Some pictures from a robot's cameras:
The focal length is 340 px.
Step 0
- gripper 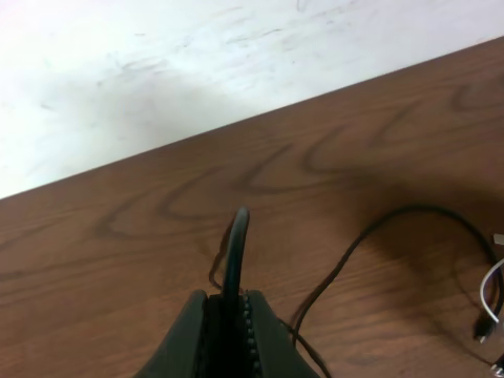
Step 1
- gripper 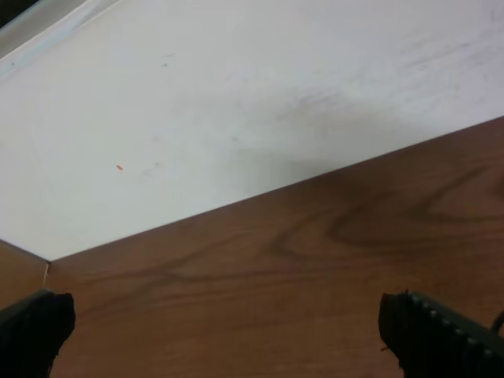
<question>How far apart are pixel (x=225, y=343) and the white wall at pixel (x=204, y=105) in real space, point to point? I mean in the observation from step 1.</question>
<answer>Around 12.5 inches.</answer>
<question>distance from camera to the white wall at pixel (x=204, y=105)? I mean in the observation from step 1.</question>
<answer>16.4 inches from the camera.</answer>
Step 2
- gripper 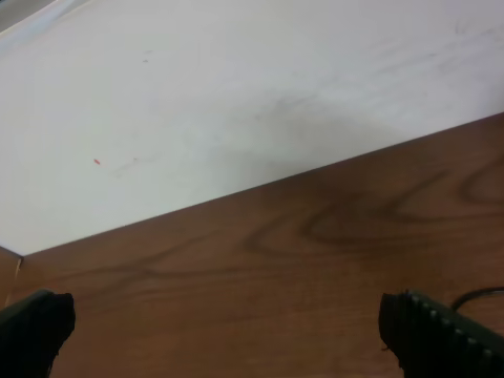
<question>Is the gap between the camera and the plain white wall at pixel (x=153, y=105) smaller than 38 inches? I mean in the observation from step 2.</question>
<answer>yes</answer>
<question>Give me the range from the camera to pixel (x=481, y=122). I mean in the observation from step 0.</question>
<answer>I'd say 19.5 inches.</answer>
